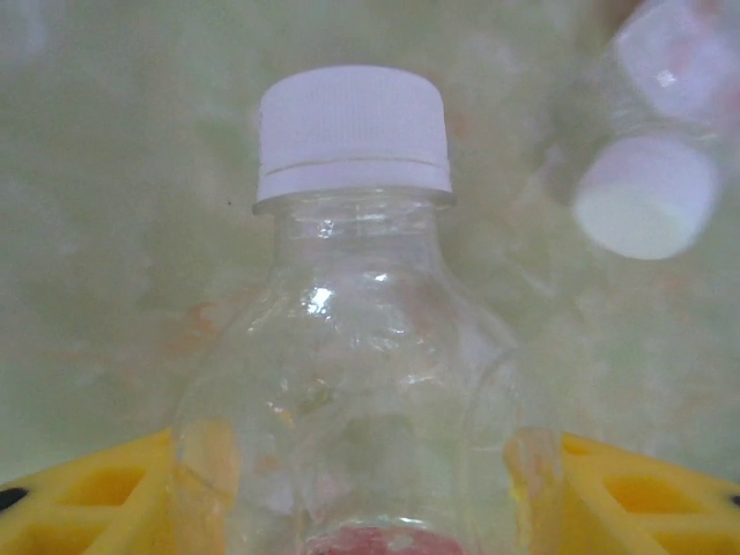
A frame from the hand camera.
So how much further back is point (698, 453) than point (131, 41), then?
66 mm
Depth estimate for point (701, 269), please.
179 mm
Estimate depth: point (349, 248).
74 mm
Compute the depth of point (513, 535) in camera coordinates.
62 mm
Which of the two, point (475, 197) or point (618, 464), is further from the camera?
point (475, 197)
